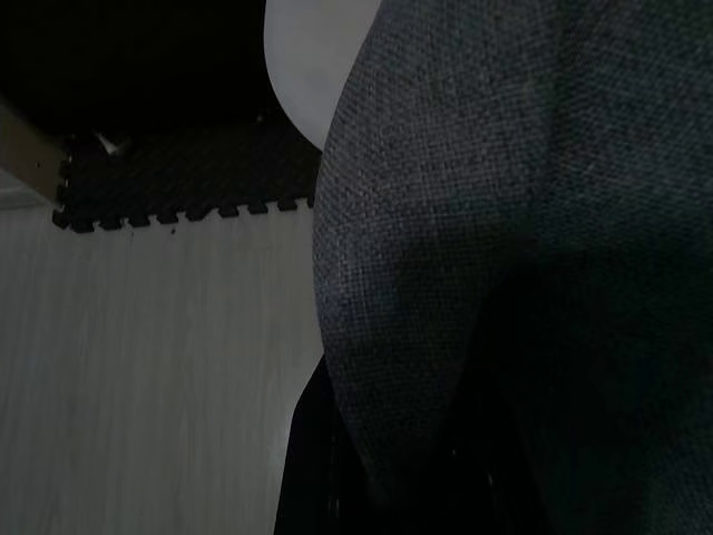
Where along the depth axis is the point at [546, 195], counting from the camera? Roughly is fine. Reply in plain English. The point at [546, 195] lies at roughly 6 cm from the camera.
The point at [333, 377] — depth? Roughly is fine. Reply in plain English. Measured from the camera, the point at [333, 377] is 6 cm away.
How much distance lies between the point at [333, 377] and the point at [528, 230], point to point? Roughly is fine. Reply in plain English. distance from the point at [333, 377] to the point at [528, 230] is roughly 3 cm
In this picture, how far from the camera is the point at [25, 196]? Roughly is fine. Reply in plain English. The camera is separated from the point at [25, 196] by 83 cm.
Where along the depth axis is the point at [328, 176], counting from the camera? Roughly is fine. Reply in plain English. In camera coordinates, the point at [328, 176] has a depth of 6 cm.
Camera-to-point at [109, 151] range? Roughly is fine. Reply in plain English. The range from the camera to the point at [109, 151] is 86 cm.
